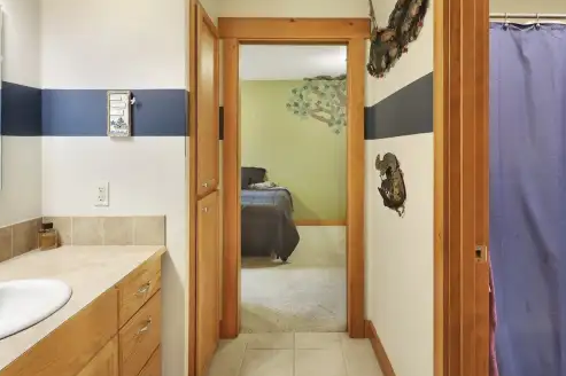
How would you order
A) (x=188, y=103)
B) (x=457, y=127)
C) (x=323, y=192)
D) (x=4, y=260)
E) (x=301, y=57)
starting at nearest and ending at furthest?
(x=457, y=127) → (x=4, y=260) → (x=188, y=103) → (x=301, y=57) → (x=323, y=192)

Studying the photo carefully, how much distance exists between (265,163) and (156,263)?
524cm

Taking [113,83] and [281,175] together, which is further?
[281,175]

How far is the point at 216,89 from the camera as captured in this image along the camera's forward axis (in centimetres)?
270

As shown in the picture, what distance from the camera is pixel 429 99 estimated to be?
1.55 metres

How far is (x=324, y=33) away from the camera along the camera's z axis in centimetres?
286

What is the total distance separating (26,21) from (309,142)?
539cm

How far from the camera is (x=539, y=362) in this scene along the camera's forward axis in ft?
6.28

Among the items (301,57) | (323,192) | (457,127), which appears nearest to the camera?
(457,127)

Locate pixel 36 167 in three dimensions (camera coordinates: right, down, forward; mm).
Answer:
(-1198, -98, 1974)

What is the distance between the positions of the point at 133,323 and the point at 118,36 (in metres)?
1.36

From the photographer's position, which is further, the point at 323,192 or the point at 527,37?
the point at 323,192

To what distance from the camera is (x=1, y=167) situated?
174cm

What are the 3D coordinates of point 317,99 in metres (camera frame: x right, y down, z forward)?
(0.61, -1.55, 6.96)

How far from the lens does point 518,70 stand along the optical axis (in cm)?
188

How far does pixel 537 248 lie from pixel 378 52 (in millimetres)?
1459

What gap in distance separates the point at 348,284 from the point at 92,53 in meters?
2.19

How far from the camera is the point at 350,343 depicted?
282cm

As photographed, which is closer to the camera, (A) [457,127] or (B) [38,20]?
(A) [457,127]

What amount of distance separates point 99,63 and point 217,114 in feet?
2.79

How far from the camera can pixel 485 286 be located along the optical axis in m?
1.37

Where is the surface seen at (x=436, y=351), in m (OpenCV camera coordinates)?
(0.57, 0.60, 1.46)

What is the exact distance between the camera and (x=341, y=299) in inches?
145
